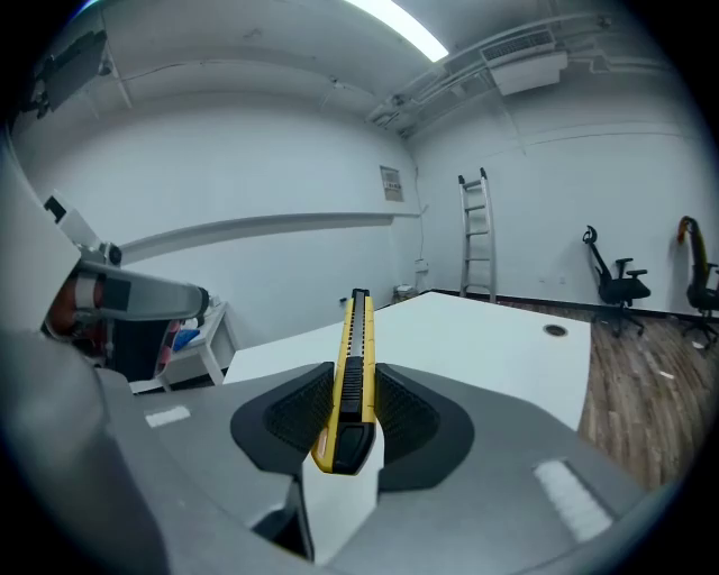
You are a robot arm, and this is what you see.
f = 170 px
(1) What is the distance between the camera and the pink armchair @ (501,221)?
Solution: No pink armchair in view.
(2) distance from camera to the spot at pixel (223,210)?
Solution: About 1.29 m.
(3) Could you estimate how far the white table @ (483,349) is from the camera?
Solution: About 0.31 m.
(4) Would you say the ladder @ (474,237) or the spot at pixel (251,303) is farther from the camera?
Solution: The ladder @ (474,237).
